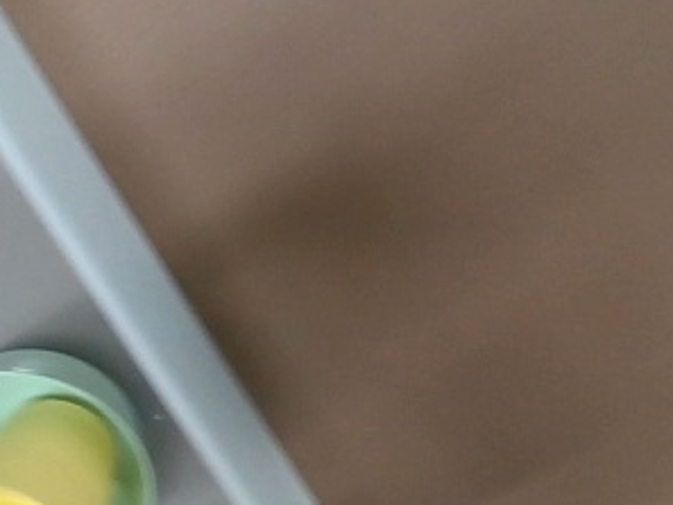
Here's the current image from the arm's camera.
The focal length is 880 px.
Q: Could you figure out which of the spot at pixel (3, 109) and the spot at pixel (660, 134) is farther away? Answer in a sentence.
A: I'd go with the spot at pixel (660, 134).
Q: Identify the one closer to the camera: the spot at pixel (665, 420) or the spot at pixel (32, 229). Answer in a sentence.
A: The spot at pixel (32, 229) is the nearer one.
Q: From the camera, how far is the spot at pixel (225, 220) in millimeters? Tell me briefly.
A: Maybe 387 mm.
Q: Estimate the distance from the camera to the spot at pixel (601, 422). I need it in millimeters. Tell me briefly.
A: Depth: 439 mm.
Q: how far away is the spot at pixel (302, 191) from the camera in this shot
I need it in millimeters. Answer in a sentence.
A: Its depth is about 384 mm.
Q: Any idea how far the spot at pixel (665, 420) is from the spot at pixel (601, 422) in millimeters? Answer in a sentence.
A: It comes to 32 mm.
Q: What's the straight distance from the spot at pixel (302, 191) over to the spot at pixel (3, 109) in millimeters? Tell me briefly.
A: Looks like 138 mm.
